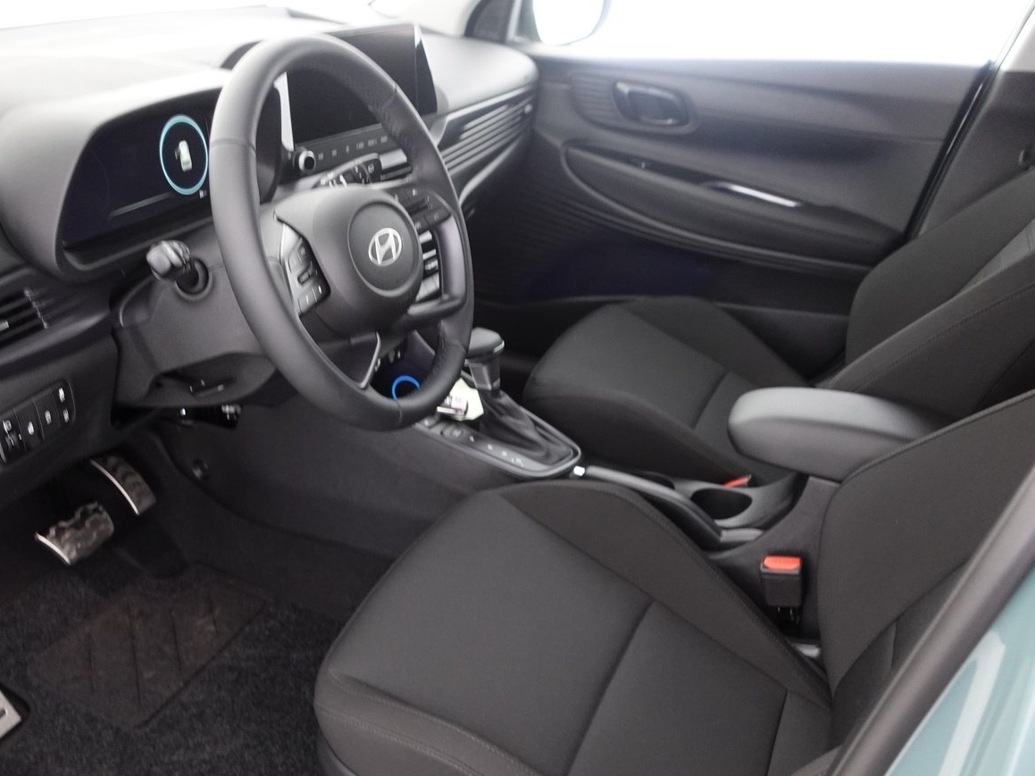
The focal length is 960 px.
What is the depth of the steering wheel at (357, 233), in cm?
92.1
